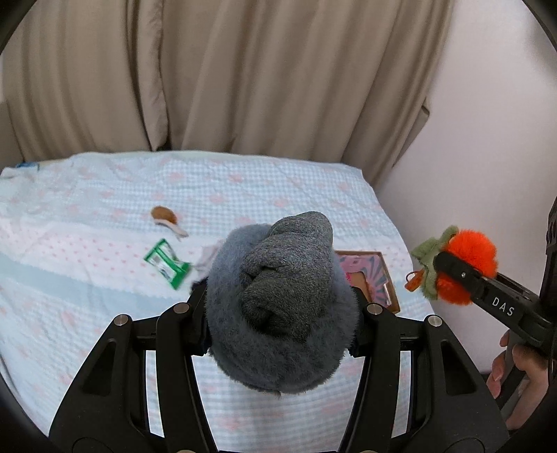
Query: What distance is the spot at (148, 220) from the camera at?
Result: 542 millimeters
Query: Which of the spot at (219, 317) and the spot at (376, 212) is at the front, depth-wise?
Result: the spot at (219, 317)
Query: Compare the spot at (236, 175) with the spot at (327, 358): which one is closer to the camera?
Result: the spot at (327, 358)
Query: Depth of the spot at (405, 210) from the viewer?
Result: 816 millimeters
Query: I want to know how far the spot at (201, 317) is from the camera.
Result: 76 millimeters
